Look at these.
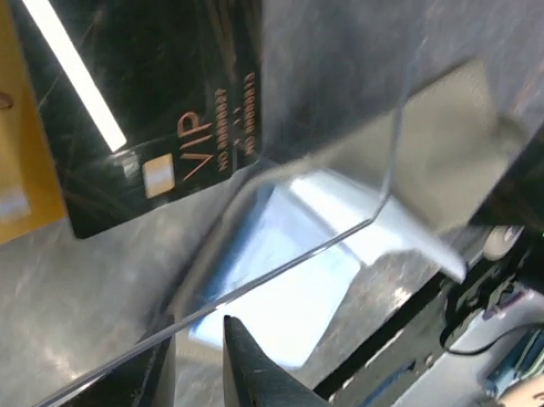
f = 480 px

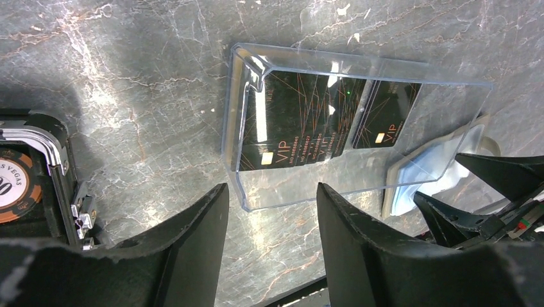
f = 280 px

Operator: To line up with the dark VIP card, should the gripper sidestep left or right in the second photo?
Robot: Right.
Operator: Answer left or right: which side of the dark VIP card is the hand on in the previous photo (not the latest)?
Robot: Right.
